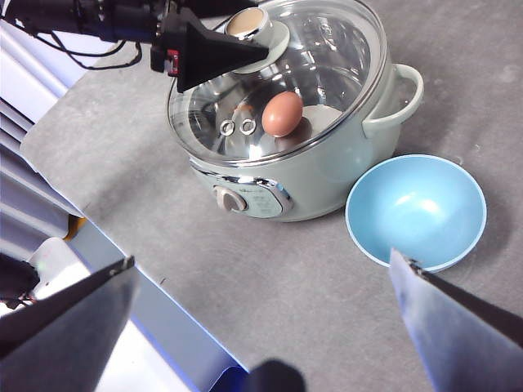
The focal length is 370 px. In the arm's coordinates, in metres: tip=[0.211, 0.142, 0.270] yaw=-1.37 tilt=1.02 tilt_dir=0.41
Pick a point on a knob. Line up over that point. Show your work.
Knob: at (230, 200)
Spot straight below the gripper: (355, 380)
Offset right in the image ~ -0.095 m
Offset up in the image ~ 0.157 m
Image right, in the arm's axes = (cos(yaw), sin(yaw)) = (cos(-1.37), sin(-1.37)) = (0.199, -0.980)
Image up, in the arm's axes = (-sin(yaw), cos(yaw)) = (0.980, 0.199)
Move = offset right * image right + offset up * image up = -0.095 * (0.199, -0.980) + 0.157 * (0.980, 0.199) = (0.135, 0.124) m
Target = tip + move = (0.211, 0.142) + (0.135, 0.124) = (0.346, 0.266) m
Length of the move = sqrt(0.135**2 + 0.124**2) = 0.183 m
Lined up to begin with (within 0.02 m)? 0.183 >= 0.02, so no
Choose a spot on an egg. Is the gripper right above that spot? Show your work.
Egg: at (283, 109)
Spot straight below the gripper: (355, 380)
Offset right in the image ~ -0.033 m
Offset up in the image ~ 0.264 m
Image right, in the arm's axes = (cos(yaw), sin(yaw)) = (cos(-1.37), sin(-1.37)) = (0.199, -0.980)
Image up, in the arm's axes = (-sin(yaw), cos(yaw)) = (0.980, 0.199)
Move = offset right * image right + offset up * image up = -0.033 * (0.199, -0.980) + 0.264 * (0.980, 0.199) = (0.252, 0.085) m
Target = tip + move = (0.211, 0.142) + (0.252, 0.085) = (0.463, 0.227) m
Length of the move = sqrt(0.252**2 + 0.085**2) = 0.266 m
Lined up (within 0.02 m)? 0.266 >= 0.02, so no
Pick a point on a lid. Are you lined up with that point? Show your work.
Lid: at (331, 63)
Spot straight below the gripper: (355, 380)
Offset right in the image ~ 0.025 m (as if seen from straight overhead; perspective puts the point's pixel left of the landing spot)
Offset up in the image ~ 0.324 m
Image right, in the arm's axes = (cos(yaw), sin(yaw)) = (cos(-1.37), sin(-1.37)) = (0.199, -0.980)
Image up, in the arm's axes = (-sin(yaw), cos(yaw)) = (0.980, 0.199)
Move = offset right * image right + offset up * image up = 0.025 * (0.199, -0.980) + 0.324 * (0.980, 0.199) = (0.322, 0.040) m
Target = tip + move = (0.211, 0.142) + (0.322, 0.040) = (0.533, 0.182) m
Length of the move = sqrt(0.322**2 + 0.040**2) = 0.324 m
Lined up (within 0.02 m)? 0.324 >= 0.02, so no
